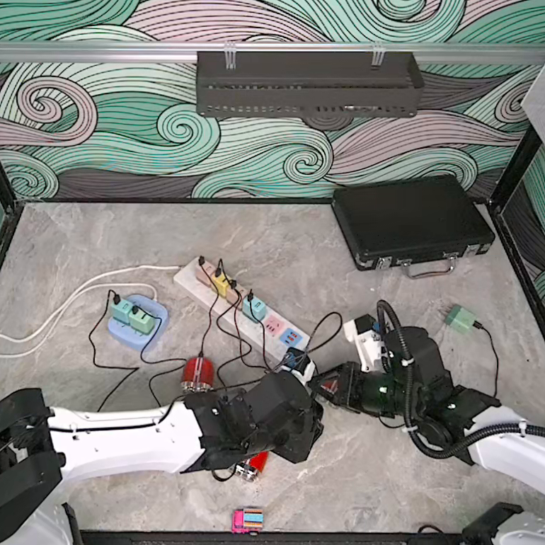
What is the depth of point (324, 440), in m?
0.87
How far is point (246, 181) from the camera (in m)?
1.24
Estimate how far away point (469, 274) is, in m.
1.09
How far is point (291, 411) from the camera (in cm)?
62.1
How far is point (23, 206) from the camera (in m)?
1.25
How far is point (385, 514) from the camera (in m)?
0.80
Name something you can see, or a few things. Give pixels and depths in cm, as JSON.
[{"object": "pink striped small box", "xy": [243, 520], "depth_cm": 76.5}]
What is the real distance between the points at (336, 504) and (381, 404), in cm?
20.7
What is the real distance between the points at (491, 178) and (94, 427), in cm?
112.0
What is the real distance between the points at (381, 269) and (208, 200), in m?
0.44
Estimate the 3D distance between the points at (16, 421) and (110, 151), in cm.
81.9
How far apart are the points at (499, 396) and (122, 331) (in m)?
0.70
